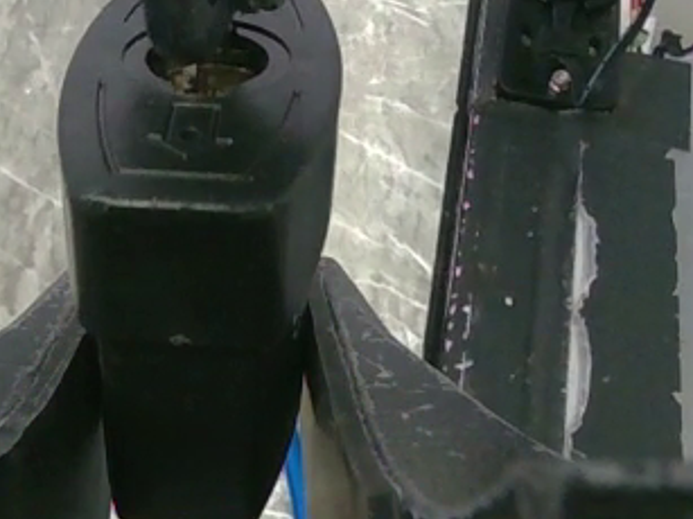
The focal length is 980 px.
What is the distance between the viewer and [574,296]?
520 mm

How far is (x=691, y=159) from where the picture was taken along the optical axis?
22.26 inches

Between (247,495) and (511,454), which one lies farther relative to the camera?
(247,495)

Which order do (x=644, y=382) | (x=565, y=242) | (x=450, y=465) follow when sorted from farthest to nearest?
(x=565, y=242) → (x=644, y=382) → (x=450, y=465)

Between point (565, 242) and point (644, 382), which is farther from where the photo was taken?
point (565, 242)

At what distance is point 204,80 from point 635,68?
0.536m

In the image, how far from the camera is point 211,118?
0.310ft

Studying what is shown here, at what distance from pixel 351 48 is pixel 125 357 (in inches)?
20.11

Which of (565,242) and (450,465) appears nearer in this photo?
(450,465)

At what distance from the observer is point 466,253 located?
530 millimetres

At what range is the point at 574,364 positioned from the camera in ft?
1.648

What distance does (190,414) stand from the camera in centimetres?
10.8

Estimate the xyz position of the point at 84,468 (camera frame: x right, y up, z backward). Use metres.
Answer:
(-0.026, -0.020, -0.096)

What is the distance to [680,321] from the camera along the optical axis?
51.8 centimetres

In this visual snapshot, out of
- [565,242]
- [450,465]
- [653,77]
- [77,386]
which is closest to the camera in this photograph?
[450,465]

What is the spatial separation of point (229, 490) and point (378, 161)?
44.5 cm

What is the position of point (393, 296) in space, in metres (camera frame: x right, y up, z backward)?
(0.023, -0.018, -0.516)

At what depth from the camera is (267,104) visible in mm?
97

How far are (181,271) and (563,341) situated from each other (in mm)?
436

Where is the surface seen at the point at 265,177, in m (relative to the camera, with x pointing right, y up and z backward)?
(-0.008, 0.008, -0.090)

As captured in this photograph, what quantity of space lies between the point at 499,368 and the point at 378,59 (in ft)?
0.666

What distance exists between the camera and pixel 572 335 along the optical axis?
510 millimetres

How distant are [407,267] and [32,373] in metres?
0.435
